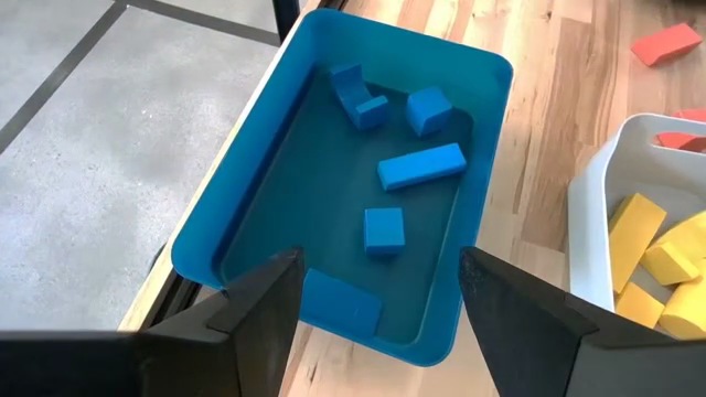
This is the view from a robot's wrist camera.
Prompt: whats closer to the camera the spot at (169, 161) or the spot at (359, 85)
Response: the spot at (359, 85)

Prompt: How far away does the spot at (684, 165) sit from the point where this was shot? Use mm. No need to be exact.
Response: 293 mm

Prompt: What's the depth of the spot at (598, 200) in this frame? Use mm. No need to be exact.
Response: 264 mm

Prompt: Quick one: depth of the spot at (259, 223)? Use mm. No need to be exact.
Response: 304 mm

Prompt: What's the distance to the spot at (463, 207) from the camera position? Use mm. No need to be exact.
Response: 289 mm

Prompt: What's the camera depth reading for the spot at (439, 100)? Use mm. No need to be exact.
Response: 320 mm

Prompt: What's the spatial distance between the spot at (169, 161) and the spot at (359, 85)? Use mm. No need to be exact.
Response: 1125 mm

